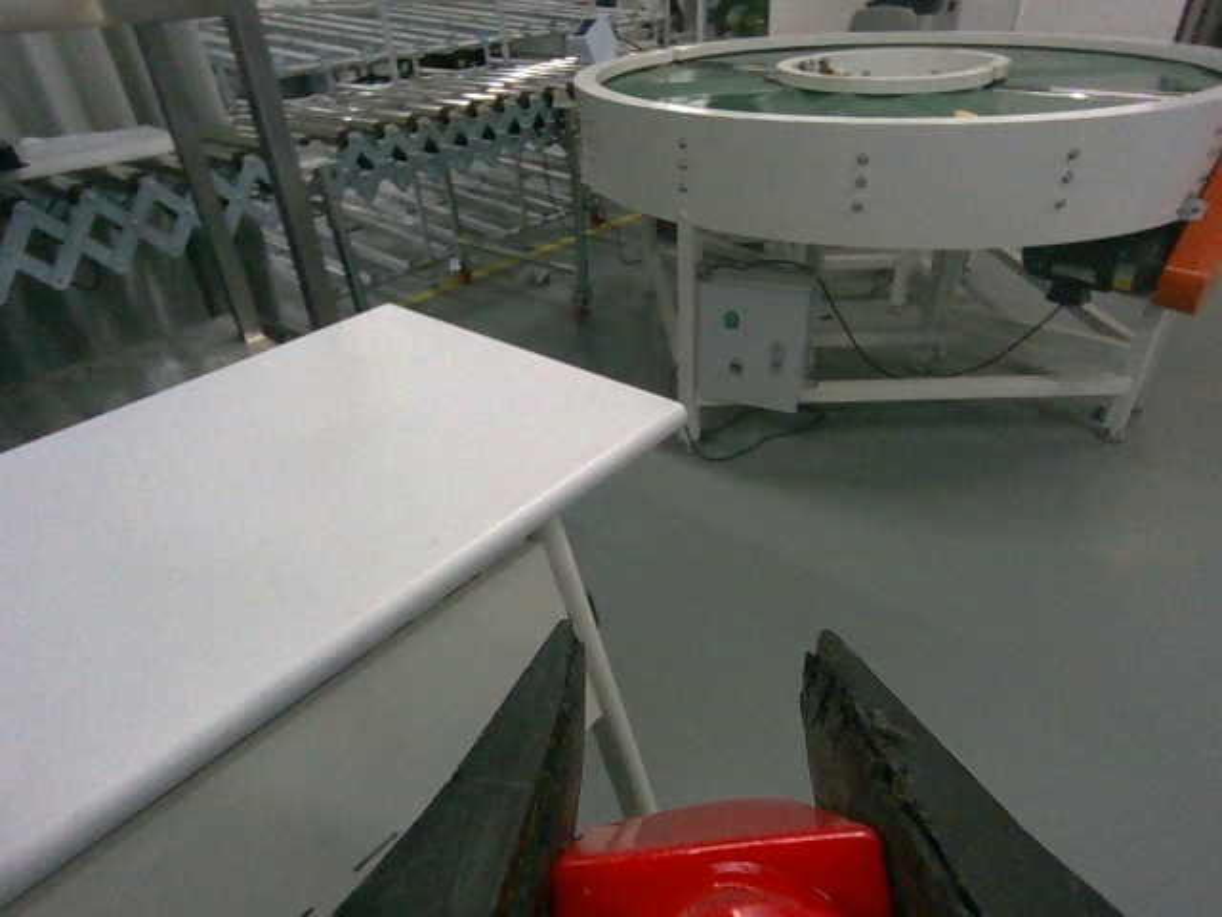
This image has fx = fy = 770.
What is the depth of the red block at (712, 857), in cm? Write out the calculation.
Real span ≈ 3.2 cm
Edge pixels: (560, 857), (884, 857)
Apparent span = 884 - 560 = 324 px
Depth = focal length * real span / apparent span = 770 * 3.2 / 324 = 7.6 cm
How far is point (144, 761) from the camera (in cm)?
42.9
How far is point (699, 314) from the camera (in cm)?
179.9
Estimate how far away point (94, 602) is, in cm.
54.2
